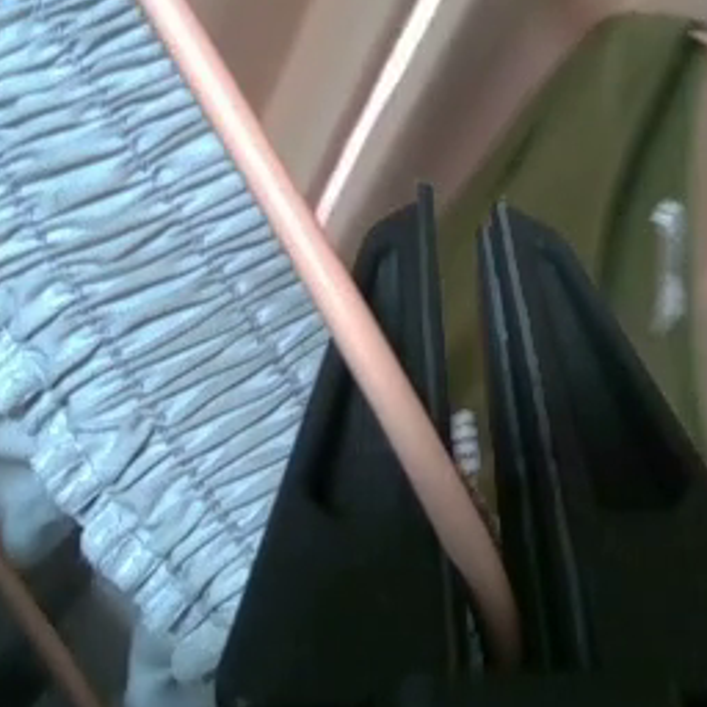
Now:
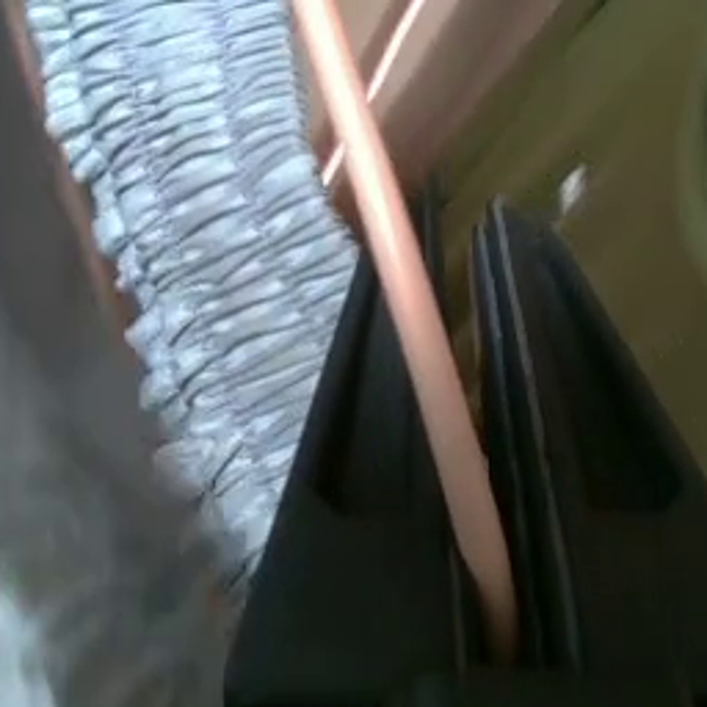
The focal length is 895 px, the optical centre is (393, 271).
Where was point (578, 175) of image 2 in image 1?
hidden
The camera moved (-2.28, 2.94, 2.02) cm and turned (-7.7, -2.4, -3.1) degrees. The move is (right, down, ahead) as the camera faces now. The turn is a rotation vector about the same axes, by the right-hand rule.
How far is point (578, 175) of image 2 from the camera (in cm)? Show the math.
Same point in image 1: hidden, so can't triangulate
Depth ≈ 48.8 cm
